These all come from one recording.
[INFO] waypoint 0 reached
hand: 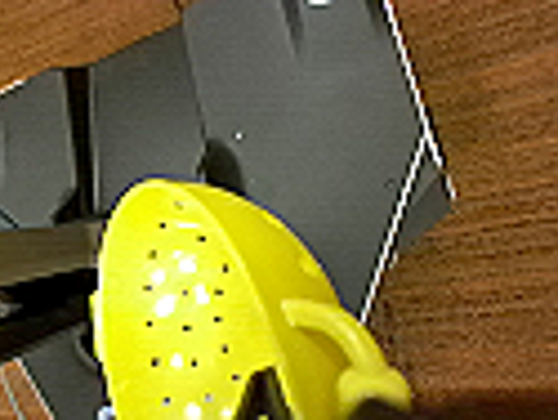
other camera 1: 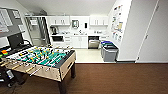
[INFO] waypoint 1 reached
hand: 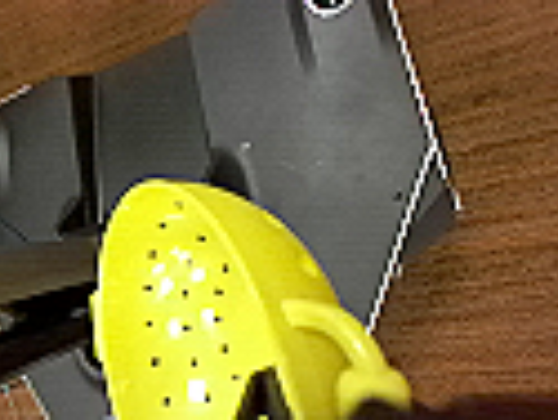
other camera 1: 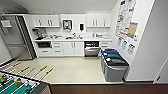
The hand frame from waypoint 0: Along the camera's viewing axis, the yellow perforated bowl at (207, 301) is 20.0 centimeters out.
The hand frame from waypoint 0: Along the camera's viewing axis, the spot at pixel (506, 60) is 60.8 centimeters out.
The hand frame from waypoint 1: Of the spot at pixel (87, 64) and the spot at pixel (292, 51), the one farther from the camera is the spot at pixel (87, 64).
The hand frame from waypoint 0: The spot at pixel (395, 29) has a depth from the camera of 40.9 centimeters.
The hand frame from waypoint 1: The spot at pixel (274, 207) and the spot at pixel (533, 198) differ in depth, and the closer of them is the spot at pixel (274, 207).
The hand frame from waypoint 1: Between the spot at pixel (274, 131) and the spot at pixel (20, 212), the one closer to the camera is the spot at pixel (274, 131).
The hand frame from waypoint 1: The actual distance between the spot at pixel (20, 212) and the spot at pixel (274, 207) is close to 38.1 centimeters.
